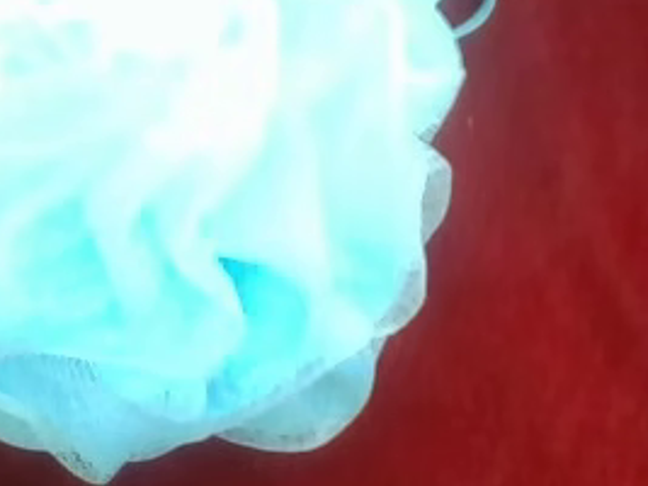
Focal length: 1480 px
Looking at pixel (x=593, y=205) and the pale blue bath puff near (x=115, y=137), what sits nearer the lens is the pale blue bath puff near (x=115, y=137).
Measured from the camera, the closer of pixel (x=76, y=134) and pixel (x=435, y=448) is pixel (x=76, y=134).
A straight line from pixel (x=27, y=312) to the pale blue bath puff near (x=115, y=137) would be 4 centimeters long.
